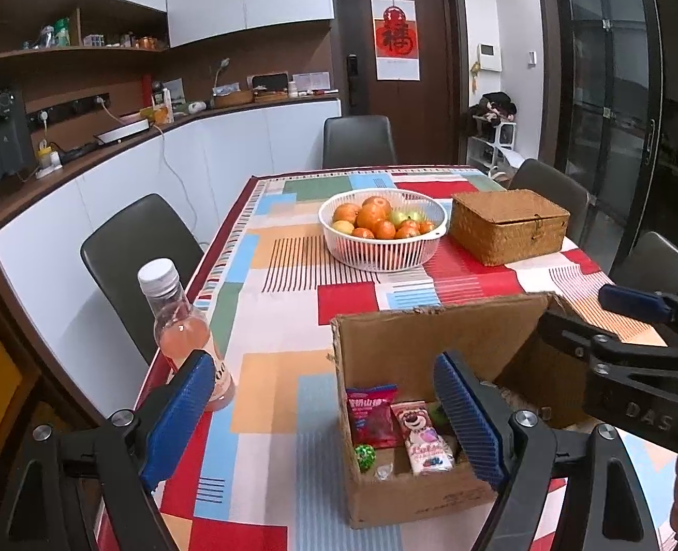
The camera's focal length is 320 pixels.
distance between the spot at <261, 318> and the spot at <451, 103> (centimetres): 235.7
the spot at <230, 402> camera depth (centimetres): 35.8
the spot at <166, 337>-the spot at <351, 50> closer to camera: spot at <166, 337>
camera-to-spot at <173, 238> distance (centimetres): 82.2
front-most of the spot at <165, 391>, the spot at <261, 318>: spot at <165, 391>
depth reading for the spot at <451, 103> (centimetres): 210.2
